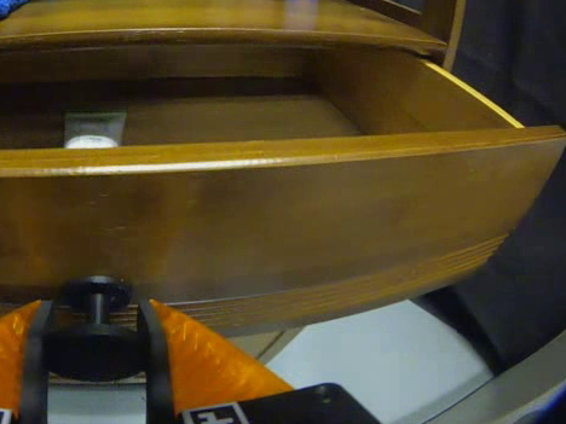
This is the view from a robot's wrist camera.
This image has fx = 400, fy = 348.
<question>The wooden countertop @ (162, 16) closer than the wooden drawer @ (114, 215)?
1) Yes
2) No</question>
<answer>2</answer>
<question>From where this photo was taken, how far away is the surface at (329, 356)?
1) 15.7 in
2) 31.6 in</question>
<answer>2</answer>
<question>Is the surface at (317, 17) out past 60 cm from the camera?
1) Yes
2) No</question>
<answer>2</answer>
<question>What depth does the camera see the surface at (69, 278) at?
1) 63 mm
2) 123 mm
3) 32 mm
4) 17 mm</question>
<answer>2</answer>
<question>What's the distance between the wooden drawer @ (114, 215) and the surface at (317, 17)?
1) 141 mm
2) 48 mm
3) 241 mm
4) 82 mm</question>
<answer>3</answer>
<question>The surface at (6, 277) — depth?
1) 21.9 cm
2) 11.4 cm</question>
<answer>2</answer>
